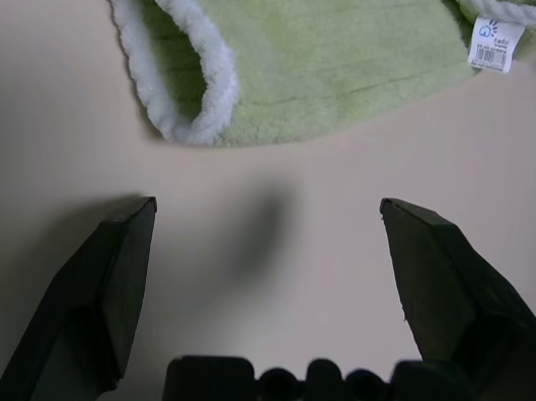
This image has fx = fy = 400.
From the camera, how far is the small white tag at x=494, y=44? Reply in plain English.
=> Seen from the camera, the small white tag at x=494, y=44 lies at a depth of 18.2 centimetres.
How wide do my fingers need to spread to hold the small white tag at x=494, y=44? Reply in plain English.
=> The estimated width of the small white tag at x=494, y=44 is 1.9 centimetres.
